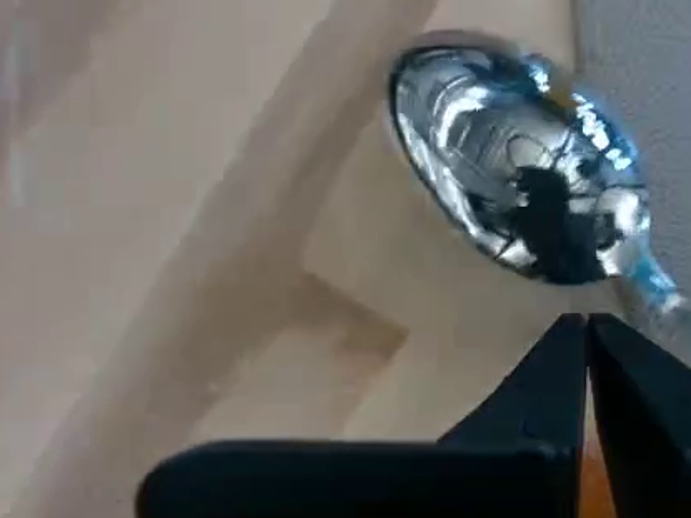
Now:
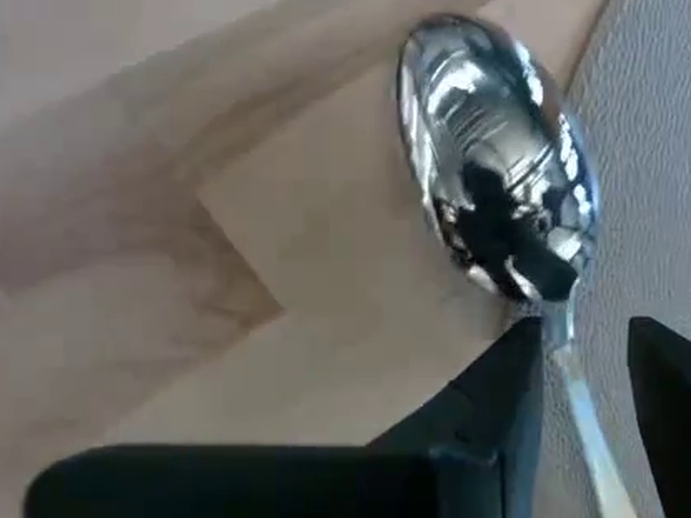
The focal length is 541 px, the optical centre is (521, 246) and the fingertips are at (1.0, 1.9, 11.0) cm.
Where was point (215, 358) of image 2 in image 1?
[372, 389]
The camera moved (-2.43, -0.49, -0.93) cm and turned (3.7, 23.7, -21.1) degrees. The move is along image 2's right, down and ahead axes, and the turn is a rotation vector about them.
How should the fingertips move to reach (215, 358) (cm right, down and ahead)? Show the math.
Same point in image 1: (372, 389)
Lens distortion: small
With the camera's turn undone = (372, 389) rotated by (-3.7, -23.7, 21.1) degrees = (13, 339)
Shift in x = 13 - 215 = -202 px
Pixels from centre = 13 - 521 = -508 px
Depth = (focal length * move right - pixels from centre * move ahead) / shift = (541 * (-2.43) - (-508) * (-0.93)) / (-202) = (-1314.63 - 472.44) / (-202) = -1787.07 / (-202) = 8.8 cm
Right of the camera = (x - centre x) * depth / focal length = (215 - 521) * 8.8 / 541 = -5.0 cm
Down from the camera = (y - centre y) * depth / focal length = (358 - 246) * 8.8 / 541 = 1.8 cm
From the fingertips = (right, down, depth) - fingertips = (-5.0, 1.8, 8.8) - (1.0, 1.9, 11.0) = (-6.0, -0.1, -2.2) cm
Between the fingers? no
